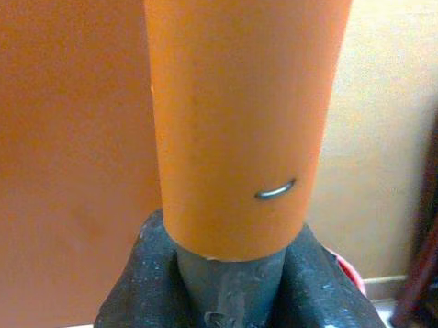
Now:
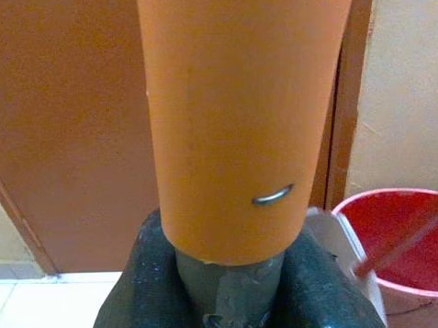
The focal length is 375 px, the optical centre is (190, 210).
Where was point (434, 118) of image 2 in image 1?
hidden
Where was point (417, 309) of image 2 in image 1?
out of view
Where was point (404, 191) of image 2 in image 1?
hidden
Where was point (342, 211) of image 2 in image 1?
hidden
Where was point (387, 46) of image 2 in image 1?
hidden
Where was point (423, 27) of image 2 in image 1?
hidden
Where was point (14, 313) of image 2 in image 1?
out of view
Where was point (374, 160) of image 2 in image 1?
hidden
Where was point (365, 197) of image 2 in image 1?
hidden
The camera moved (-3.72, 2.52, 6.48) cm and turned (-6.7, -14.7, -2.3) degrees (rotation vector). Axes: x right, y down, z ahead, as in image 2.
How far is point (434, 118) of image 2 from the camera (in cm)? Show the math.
Match in image 1: hidden, so can't triangulate
Depth by eye ≈ 68.6 cm
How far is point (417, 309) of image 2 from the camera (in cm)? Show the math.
Match in image 1: out of view, so can't triangulate
Depth by eye ≈ 61.0 cm
